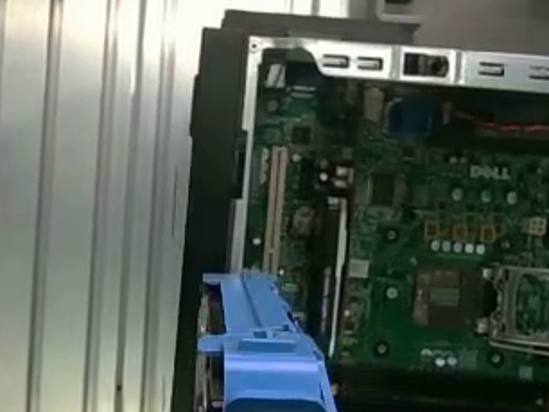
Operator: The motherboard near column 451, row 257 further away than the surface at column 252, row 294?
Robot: Yes.
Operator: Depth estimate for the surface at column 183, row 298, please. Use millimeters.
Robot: Around 313 mm.
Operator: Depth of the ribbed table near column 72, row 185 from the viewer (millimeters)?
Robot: Around 482 mm.
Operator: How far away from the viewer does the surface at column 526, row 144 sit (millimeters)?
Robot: Around 403 mm.
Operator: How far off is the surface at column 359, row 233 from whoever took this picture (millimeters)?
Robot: Around 475 mm.
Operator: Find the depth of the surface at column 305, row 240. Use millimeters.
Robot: Around 467 mm.
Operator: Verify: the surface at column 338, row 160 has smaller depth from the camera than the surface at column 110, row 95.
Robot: Yes.
